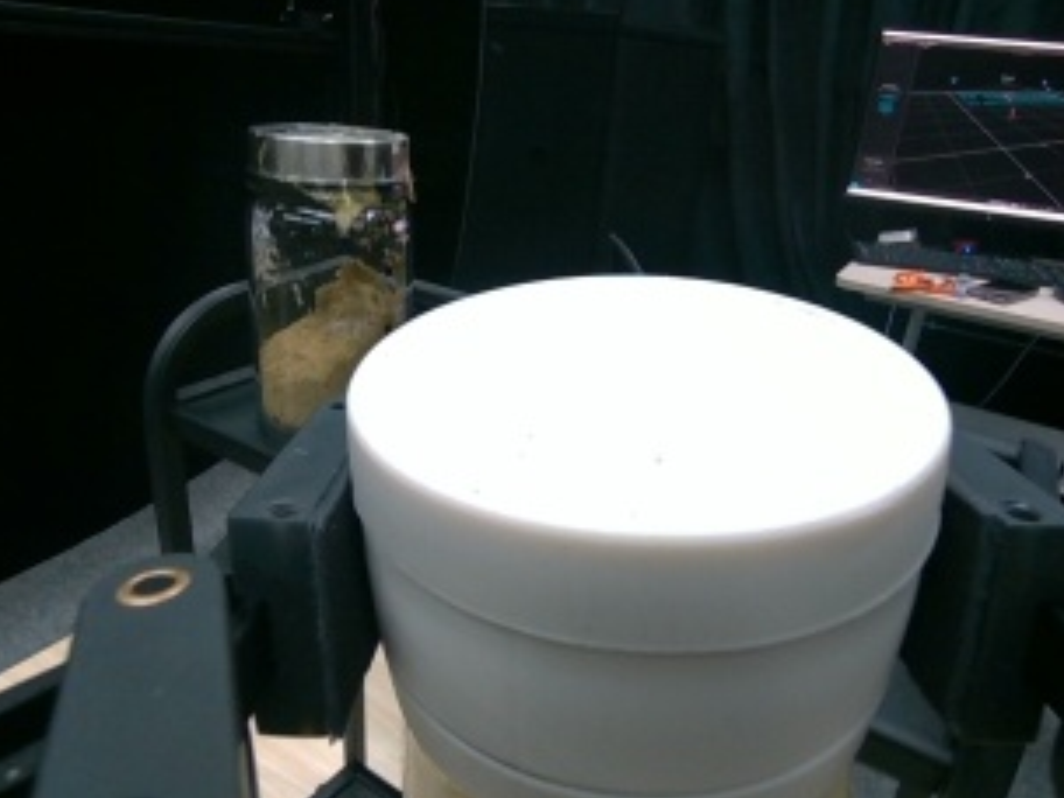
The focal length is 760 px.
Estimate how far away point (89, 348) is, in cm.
126.6
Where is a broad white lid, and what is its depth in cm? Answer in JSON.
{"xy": [649, 474], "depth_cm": 6.3}
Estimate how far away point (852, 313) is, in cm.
217.2
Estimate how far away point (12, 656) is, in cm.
110.3
